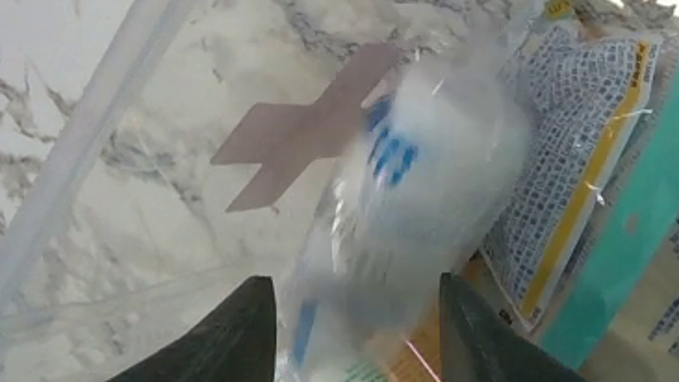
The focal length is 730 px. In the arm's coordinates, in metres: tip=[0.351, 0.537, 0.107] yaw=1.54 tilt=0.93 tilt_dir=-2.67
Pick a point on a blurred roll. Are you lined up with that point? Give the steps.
Blurred roll: pixel (418, 182)
Going straight down, the gripper lands at: (424, 267)
Gap right in the image ≈ 0.004 m
Gap up in the image ≈ 0.020 m
Image right, in the arm's axes = (cos(yaw), sin(yaw)) = (cos(1.54), sin(1.54)) = (0.031, 1.000)
Image up, in the arm's axes = (-sin(yaw), cos(yaw)) = (-1.000, 0.031)
Move = gap right × image right + gap up × image up = 0.004 × (0.031, 1.000) + 0.020 × (-1.000, 0.031) = (-0.020, 0.005) m
New position = tip + move = (0.351, 0.537) + (-0.020, 0.005) = (0.331, 0.542) m
Length of the move = √((-0.020)² + 0.005²) = 0.021 m
Lined up (within 0.02 m)? 0.021 ≥ 0.02, so no
